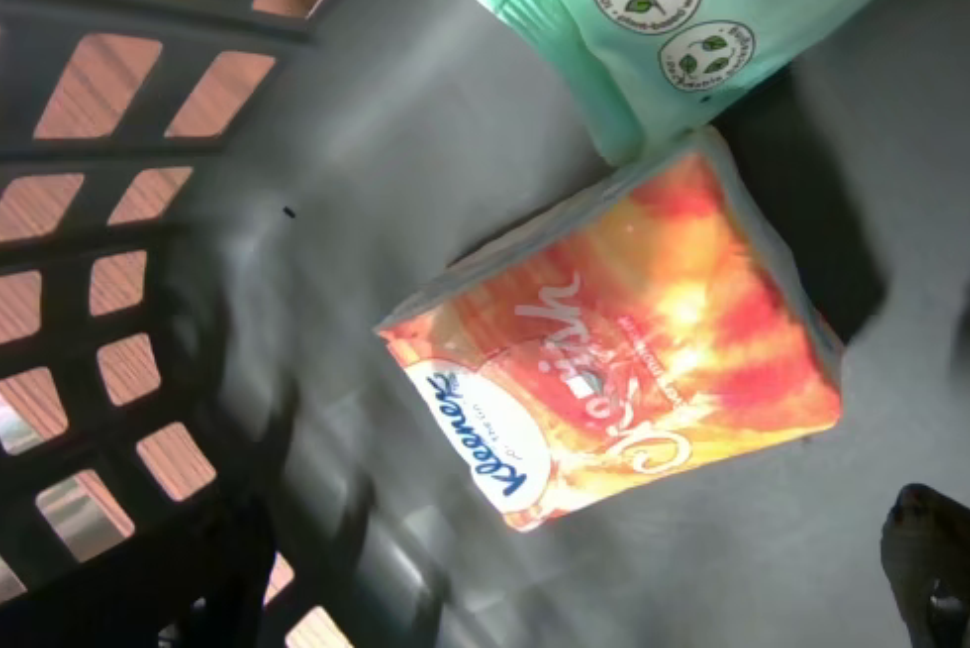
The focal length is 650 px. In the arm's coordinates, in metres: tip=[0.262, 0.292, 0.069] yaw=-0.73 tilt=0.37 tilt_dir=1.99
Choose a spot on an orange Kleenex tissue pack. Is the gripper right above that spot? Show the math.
Orange Kleenex tissue pack: pixel (618, 339)
Spot straight below the gripper: (609, 448)
Error right in the image: about 0.001 m
Error up in the image: about 0.022 m
Image right, in the arm's axes = (cos(yaw), sin(yaw)) = (cos(-0.73), sin(-0.73)) = (0.745, -0.667)
Image up, in the arm's axes = (-sin(yaw), cos(yaw)) = (0.667, 0.745)
Move = error right * image right + error up * image up = 0.001 * (0.745, -0.667) + 0.022 * (0.667, 0.745) = (0.015, 0.016) m
Goal = tip + move = (0.262, 0.292) + (0.015, 0.016) = (0.277, 0.308) m
Distance to move = sqrt(0.015^2 + 0.016^2) = 0.022 m
Lined up (within 0.02 m)? 0.022 >= 0.02, so no
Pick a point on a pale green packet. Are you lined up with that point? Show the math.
Pale green packet: pixel (689, 14)
Spot straight below the gripper: (609, 448)
Error right in the image: about 0.010 m
Error up in the image: about 0.070 m
Image right, in the arm's axes = (cos(yaw), sin(yaw)) = (cos(-0.73), sin(-0.73)) = (0.745, -0.667)
Image up, in the arm's axes = (-sin(yaw), cos(yaw)) = (0.667, 0.745)
Move = error right * image right + error up * image up = 0.010 * (0.745, -0.667) + 0.070 * (0.667, 0.745) = (0.054, 0.045) m
Goal = tip + move = (0.262, 0.292) + (0.054, 0.045) = (0.316, 0.337) m
Distance to move = sqrt(0.054^2 + 0.045^2) = 0.070 m
Lined up (within 0.02 m)? 0.070 >= 0.02, so no
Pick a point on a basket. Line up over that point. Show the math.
Basket: pixel (56, 193)
Spot straight below the gripper: (609, 448)
Error right in the image: about -0.110 m
Error up in the image: about 0.040 m
Image right, in the arm's axes = (cos(yaw), sin(yaw)) = (cos(-0.73), sin(-0.73)) = (0.745, -0.667)
Image up, in the arm's axes = (-sin(yaw), cos(yaw)) = (0.667, 0.745)
Move = error right * image right + error up * image up = -0.110 * (0.745, -0.667) + 0.040 * (0.667, 0.745) = (-0.055, 0.103) m
Goal = tip + move = (0.262, 0.292) + (-0.055, 0.103) = (0.207, 0.395) m
Distance to move = sqrt((-0.055)^2 + 0.103^2) = 0.117 m
Lined up before the move (within 0.02 m)? 0.117 >= 0.02, so no
